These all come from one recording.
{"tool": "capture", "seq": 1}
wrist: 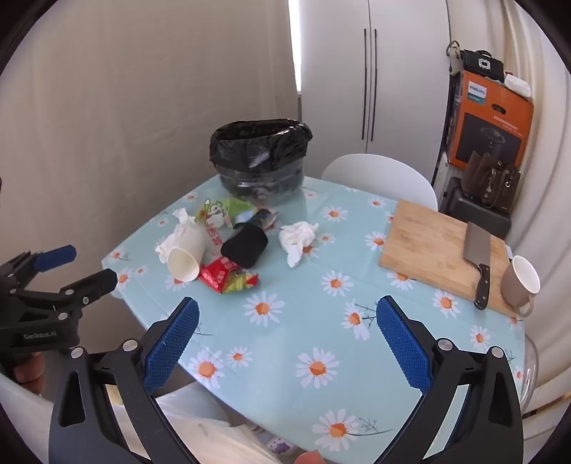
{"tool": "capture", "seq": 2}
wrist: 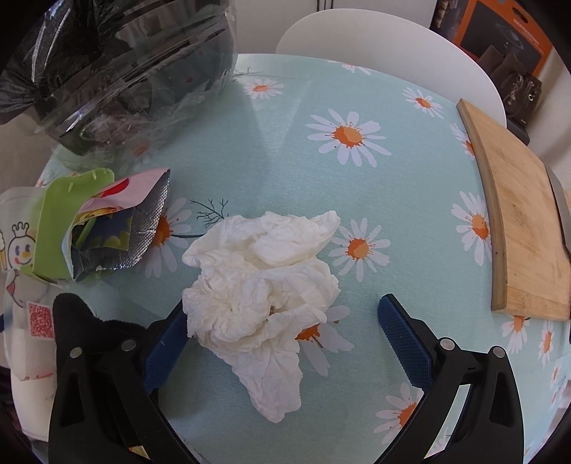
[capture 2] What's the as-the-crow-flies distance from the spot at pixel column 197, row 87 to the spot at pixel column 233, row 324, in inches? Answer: 6.6 inches
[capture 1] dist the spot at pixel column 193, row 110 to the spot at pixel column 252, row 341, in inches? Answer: 34.2 inches
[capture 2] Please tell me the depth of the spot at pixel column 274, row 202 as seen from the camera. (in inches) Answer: 5.3 inches
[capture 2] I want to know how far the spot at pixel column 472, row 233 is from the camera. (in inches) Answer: 4.9 inches
